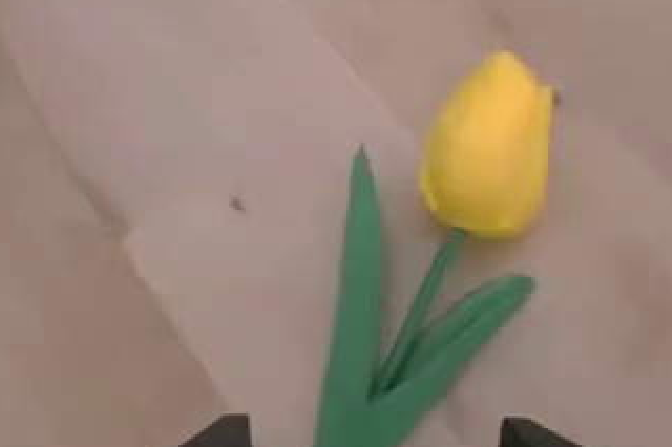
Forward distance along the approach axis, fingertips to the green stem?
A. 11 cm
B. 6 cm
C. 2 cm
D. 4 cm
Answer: B
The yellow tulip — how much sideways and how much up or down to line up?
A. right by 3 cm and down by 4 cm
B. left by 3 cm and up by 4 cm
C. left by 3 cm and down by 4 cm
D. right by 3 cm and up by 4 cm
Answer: D
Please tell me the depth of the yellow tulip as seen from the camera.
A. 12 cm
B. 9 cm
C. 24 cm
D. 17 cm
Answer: D
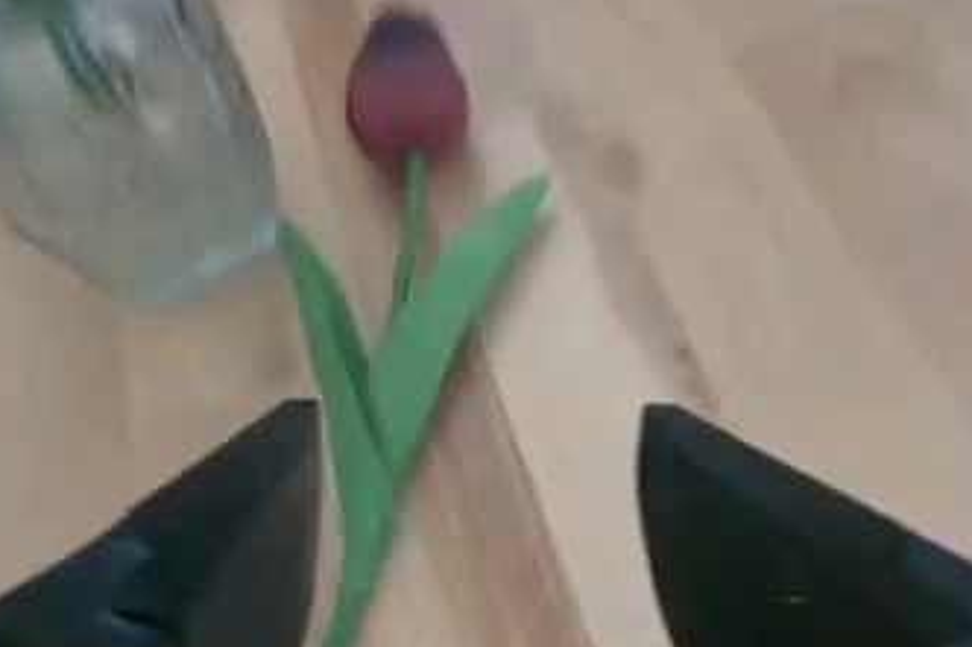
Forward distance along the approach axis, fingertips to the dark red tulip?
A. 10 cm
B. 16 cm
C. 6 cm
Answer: B
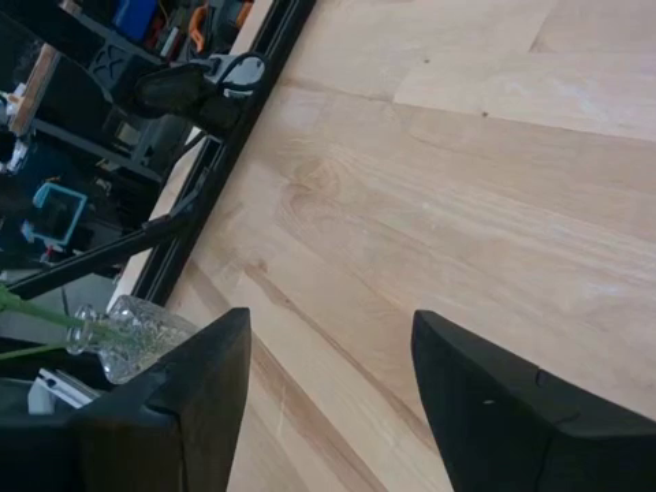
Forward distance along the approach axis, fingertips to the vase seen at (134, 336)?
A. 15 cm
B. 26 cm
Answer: B
